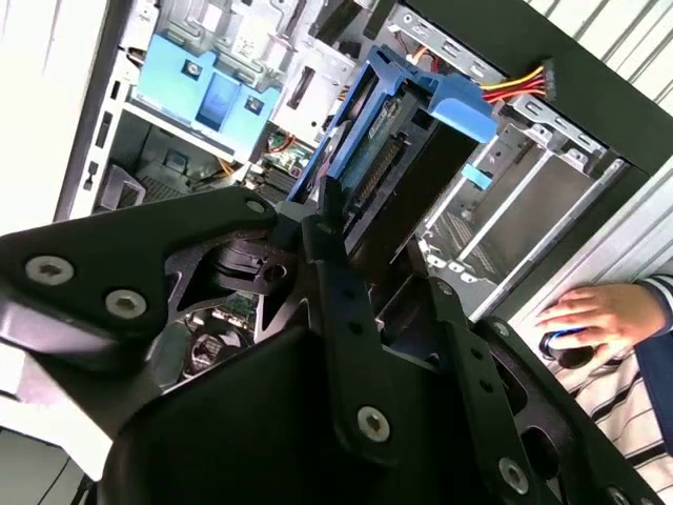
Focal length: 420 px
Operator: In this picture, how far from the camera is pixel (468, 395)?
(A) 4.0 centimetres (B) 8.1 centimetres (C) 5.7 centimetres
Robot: B
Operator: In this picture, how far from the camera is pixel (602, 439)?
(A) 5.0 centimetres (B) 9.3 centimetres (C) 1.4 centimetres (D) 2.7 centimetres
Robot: B
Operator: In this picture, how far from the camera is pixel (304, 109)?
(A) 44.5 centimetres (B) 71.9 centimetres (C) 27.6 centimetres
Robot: C
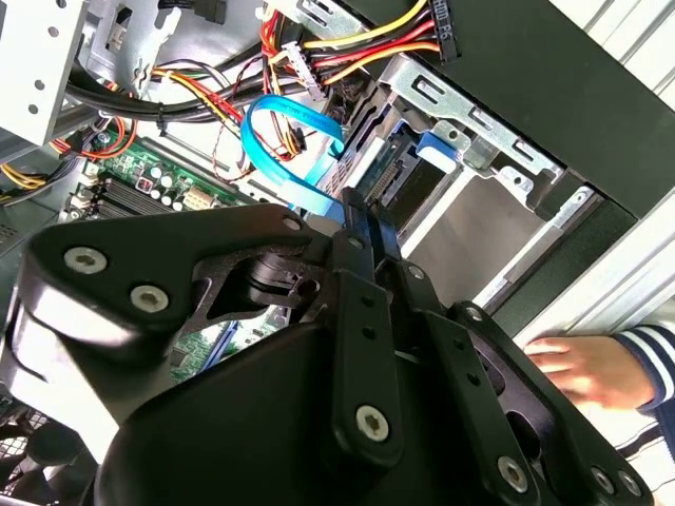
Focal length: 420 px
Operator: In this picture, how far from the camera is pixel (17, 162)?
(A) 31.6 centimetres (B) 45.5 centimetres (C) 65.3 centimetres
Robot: A
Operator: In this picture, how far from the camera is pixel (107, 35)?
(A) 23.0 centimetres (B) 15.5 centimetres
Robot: A
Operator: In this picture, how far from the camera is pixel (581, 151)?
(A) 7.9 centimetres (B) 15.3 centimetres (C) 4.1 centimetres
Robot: B
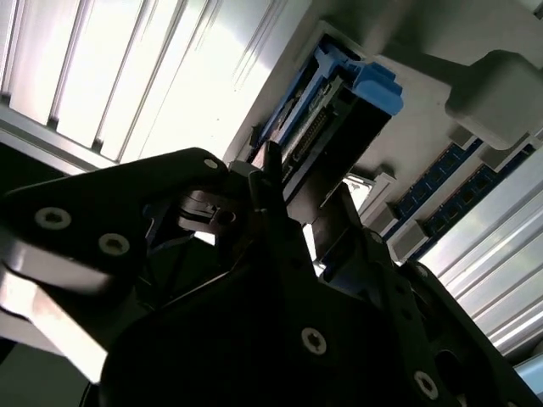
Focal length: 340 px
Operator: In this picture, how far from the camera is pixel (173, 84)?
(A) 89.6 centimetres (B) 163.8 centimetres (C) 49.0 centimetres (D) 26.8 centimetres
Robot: D
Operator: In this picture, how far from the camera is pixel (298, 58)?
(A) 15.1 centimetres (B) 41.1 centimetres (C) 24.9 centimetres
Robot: C
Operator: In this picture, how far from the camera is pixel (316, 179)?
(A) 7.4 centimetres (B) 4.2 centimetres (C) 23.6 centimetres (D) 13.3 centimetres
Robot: D
